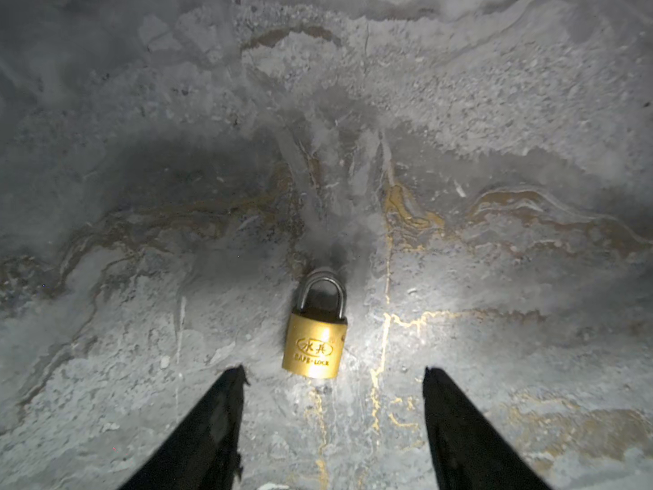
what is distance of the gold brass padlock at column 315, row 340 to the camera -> approximately 12.8 centimeters
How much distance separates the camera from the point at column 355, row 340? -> approximately 14.1 centimeters
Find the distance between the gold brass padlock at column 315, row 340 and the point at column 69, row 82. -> approximately 13.7 centimeters
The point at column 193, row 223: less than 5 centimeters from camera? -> no
